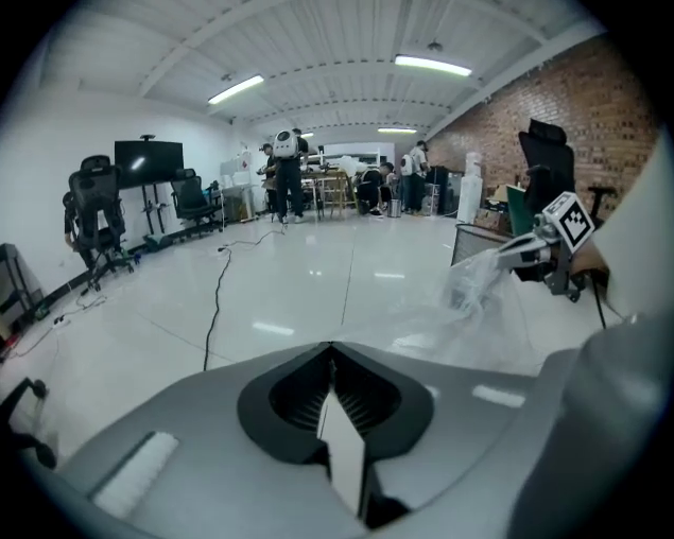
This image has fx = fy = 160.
Input: Tell me the distance between the camera and the surface at column 296, row 345. Don't use digits.
Output: Thirty-nine centimetres
Input: For this photo, is the surface at column 460, row 228 or the surface at column 295, row 194 closer to the camera?
Output: The surface at column 460, row 228
Input: Quick one: depth of the surface at column 226, row 164? Don't use digits.
Output: Two hundred ninety-nine centimetres
Input: What distance separates the surface at column 317, row 126 from the camera? Don't use digits.
Output: Four hundred forty-two centimetres
